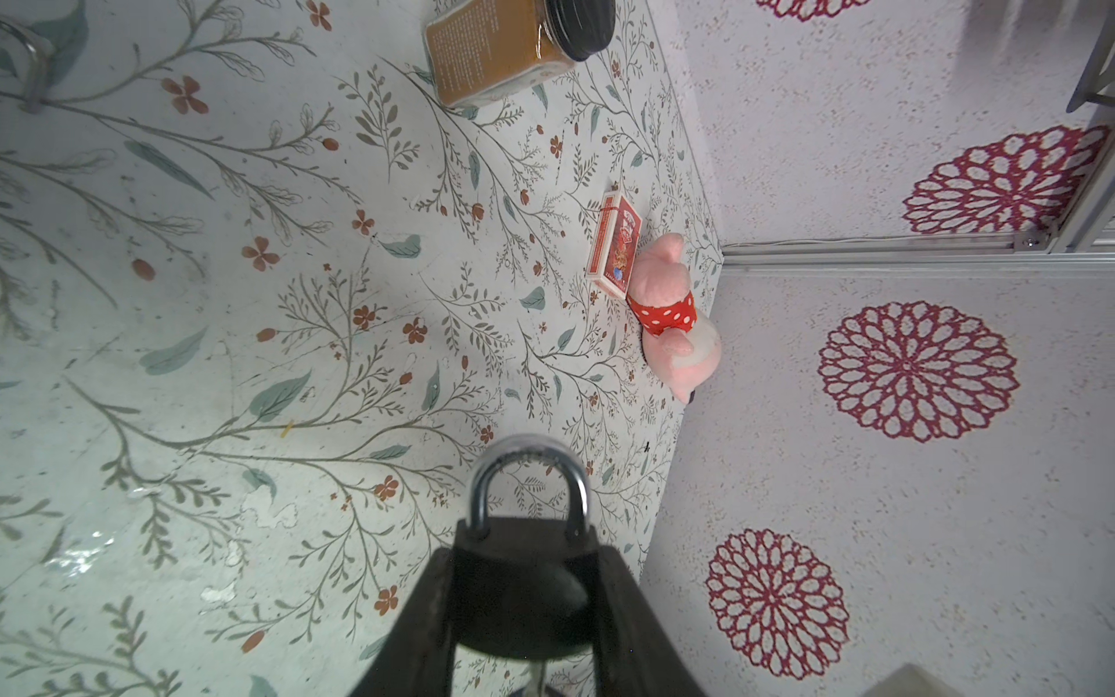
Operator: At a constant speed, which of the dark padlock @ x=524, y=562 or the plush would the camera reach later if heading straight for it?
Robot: The plush
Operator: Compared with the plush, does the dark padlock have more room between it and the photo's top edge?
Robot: Yes
